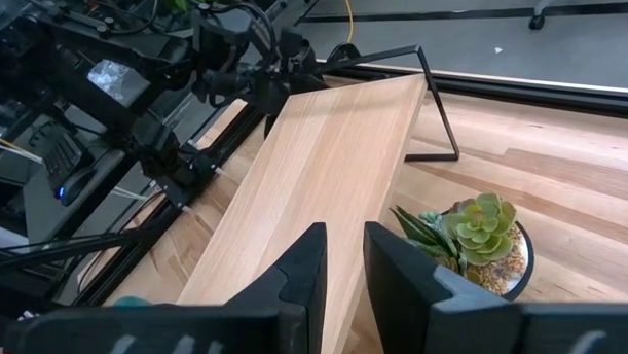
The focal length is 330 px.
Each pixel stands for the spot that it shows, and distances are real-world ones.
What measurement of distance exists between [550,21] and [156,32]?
195.0 cm

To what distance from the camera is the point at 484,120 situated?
46.3 centimetres

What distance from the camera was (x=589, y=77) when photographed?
1382mm

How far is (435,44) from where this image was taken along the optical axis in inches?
81.68

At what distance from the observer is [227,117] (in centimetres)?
87.1

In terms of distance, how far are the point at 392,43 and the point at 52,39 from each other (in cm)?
219.4

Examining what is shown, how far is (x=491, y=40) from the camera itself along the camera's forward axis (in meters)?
1.830

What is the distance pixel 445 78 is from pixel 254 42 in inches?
11.96

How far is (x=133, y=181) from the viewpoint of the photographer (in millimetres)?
1049

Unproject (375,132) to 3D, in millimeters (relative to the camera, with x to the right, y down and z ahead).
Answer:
(63, -46, 342)

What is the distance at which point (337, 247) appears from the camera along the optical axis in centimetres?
28.5

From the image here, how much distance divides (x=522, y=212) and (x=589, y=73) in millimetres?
1470

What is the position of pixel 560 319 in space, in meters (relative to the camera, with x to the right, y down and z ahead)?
(0.026, 0.015, 0.034)

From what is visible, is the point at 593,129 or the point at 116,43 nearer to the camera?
the point at 593,129

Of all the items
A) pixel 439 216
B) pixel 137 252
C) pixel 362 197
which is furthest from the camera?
pixel 137 252

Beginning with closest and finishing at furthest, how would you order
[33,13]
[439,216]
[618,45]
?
[439,216] < [33,13] < [618,45]

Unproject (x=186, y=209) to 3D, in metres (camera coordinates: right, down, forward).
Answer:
(-0.280, 0.072, 0.735)

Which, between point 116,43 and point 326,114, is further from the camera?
point 116,43

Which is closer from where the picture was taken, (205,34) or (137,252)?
(205,34)

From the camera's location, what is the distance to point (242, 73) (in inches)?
19.66

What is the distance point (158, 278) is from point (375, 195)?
0.532 metres

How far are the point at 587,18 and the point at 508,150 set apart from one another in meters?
1.711

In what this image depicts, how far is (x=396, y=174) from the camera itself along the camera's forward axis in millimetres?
300
